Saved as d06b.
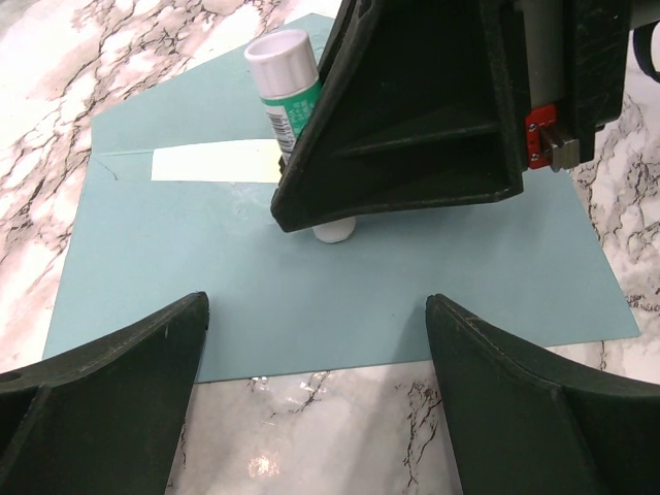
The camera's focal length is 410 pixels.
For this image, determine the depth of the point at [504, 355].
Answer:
8.7 cm
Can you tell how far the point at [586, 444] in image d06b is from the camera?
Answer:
5.7 cm
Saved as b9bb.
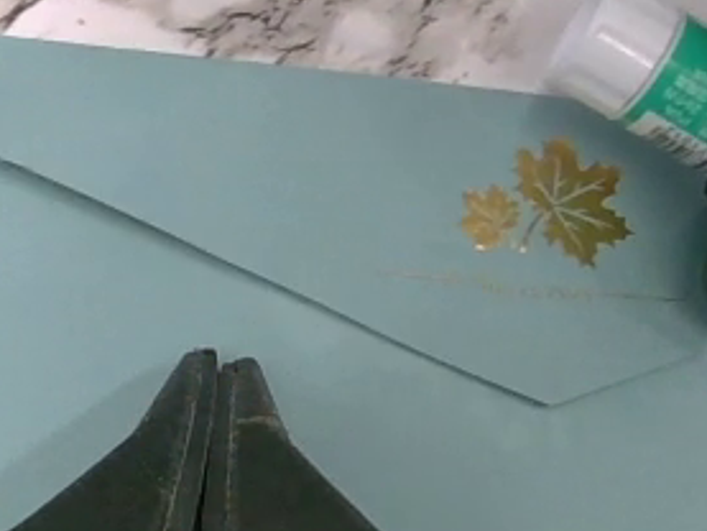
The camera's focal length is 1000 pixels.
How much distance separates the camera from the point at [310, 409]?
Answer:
15.7 cm
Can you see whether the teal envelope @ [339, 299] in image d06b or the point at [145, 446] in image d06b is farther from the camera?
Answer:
the teal envelope @ [339, 299] in image d06b
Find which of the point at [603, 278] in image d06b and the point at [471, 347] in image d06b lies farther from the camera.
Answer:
the point at [603, 278] in image d06b
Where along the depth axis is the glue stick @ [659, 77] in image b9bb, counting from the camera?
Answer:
15.1 cm
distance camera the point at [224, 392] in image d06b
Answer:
14.0 cm
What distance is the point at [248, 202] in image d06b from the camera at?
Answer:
17.7 cm
